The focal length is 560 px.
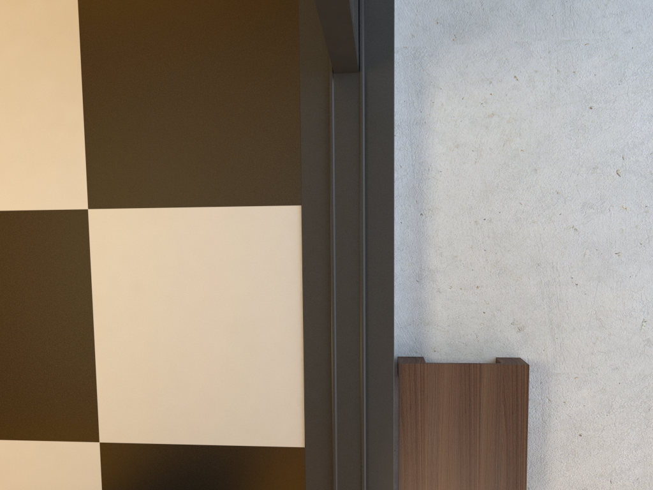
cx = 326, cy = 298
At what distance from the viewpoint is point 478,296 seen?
161 cm

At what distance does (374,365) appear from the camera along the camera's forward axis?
1.51 meters

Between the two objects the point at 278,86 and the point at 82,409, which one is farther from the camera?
the point at 82,409

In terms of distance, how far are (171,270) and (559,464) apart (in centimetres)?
123

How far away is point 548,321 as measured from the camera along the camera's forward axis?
1595mm

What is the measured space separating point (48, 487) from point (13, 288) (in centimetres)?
59

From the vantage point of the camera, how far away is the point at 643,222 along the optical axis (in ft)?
5.07

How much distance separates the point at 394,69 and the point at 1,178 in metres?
1.12

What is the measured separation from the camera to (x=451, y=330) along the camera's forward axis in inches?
63.9

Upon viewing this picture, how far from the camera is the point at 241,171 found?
1506mm

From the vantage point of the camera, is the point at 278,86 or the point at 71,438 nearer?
the point at 278,86

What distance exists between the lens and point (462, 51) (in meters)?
1.55

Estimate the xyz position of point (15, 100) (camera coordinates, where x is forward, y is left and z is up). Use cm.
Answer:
(155, 85, 54)

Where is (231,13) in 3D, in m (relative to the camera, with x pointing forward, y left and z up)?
(1.47, 0.25, 0.74)

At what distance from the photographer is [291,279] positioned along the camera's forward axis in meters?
1.52

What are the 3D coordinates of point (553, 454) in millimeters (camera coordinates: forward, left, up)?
(1629, -656, -452)

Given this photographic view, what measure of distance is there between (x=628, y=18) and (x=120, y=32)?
1353mm

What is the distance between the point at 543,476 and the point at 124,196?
143 centimetres

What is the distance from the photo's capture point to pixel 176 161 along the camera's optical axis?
152cm

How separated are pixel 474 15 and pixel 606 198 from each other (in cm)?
62

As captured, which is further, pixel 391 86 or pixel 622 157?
pixel 622 157
